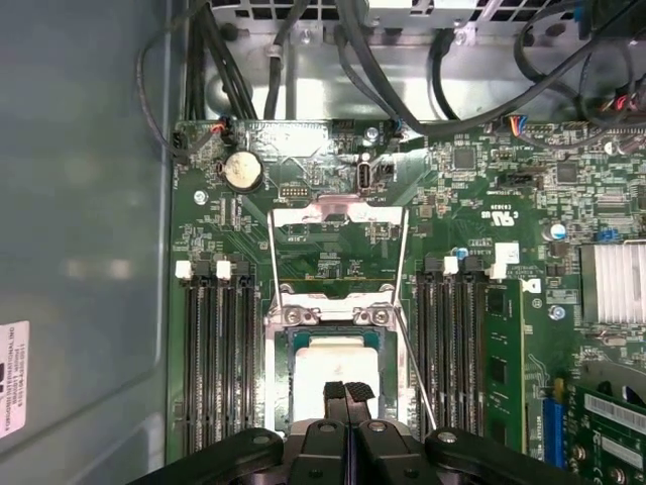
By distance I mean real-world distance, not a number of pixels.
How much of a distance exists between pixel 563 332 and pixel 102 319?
227 millimetres

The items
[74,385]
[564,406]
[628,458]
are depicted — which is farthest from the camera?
[564,406]

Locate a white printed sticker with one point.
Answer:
[11, 377]

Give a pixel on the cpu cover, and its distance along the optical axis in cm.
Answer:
[304,214], 17.3 cm

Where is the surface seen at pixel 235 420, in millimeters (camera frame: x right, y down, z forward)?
(-45, 92, 210)

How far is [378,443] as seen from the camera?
0.103m

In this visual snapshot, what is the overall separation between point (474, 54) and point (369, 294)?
16.1 cm

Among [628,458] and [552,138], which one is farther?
[552,138]

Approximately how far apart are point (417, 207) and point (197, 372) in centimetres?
14.8

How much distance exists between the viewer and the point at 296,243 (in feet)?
0.719

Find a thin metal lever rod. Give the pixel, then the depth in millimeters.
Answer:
(417,371), 211 millimeters

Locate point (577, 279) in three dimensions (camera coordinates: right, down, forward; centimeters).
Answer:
(14.2, 1.8, 21.9)

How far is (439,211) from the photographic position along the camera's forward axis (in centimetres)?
22.0

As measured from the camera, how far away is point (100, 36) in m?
0.151

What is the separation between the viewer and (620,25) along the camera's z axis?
0.173m

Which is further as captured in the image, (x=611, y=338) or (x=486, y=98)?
(x=486, y=98)

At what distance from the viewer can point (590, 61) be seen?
229 millimetres

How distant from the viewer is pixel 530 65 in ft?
0.701

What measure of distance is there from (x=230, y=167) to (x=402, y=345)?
0.133 meters

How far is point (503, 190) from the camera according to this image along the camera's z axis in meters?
0.222
